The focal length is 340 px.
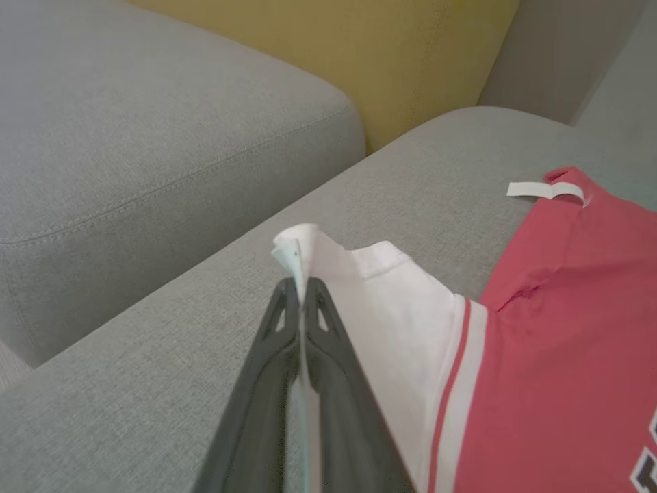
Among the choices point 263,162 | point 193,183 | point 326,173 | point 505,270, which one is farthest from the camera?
point 326,173

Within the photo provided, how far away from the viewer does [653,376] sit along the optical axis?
0.571 feet

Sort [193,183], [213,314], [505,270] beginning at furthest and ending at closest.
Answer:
1. [193,183]
2. [505,270]
3. [213,314]

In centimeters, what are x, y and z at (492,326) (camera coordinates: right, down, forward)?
(8.8, 4.3, 18.5)

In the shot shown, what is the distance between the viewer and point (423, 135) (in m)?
0.42

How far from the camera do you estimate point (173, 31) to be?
2.049ft

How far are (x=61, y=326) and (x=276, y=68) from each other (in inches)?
18.99

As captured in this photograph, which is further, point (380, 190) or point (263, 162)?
point (263, 162)

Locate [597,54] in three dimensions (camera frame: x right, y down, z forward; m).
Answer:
(0.485, -0.347, 0.633)

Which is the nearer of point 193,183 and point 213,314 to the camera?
point 213,314

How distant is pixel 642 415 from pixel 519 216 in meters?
0.16

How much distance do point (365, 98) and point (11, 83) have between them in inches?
20.45

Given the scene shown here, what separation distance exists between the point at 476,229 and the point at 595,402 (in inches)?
5.39

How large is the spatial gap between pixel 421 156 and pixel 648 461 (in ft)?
0.98

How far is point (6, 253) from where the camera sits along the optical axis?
267 mm

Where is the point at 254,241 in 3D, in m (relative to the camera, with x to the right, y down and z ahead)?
(-0.056, -0.004, 0.252)

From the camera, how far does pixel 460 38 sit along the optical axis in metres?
0.53

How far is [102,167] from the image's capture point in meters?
0.32

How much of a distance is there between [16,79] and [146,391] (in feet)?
1.66

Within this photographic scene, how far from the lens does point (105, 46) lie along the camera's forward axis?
505mm

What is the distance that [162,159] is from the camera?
0.35 meters

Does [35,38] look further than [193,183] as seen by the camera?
Yes

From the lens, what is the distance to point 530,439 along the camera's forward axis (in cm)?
14.8
